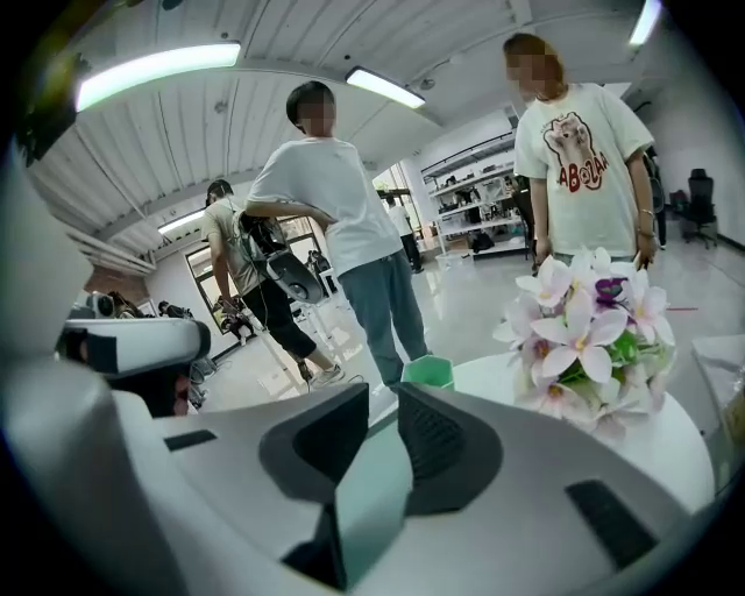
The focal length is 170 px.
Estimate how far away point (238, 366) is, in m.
2.346
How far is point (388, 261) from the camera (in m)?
0.734
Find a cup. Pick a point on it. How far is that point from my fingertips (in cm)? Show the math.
Where the fingertips would meet: pixel (365, 378), depth ≈ 10.7 cm
Cup: pixel (430, 370), depth ≈ 21.7 cm
Forward = object depth - fingertip depth = 21.7 - 10.7 = 11.0 cm
Right of the fingertips ≈ 7.8 cm
Down from the fingertips ≈ 4.5 cm
Total distance = sqrt(forward^2 + right^2 + down^2) = sqrt(11.0^2 + 7.8^2 + 4.5^2) = 14.2 cm
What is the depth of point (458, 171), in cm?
275.5
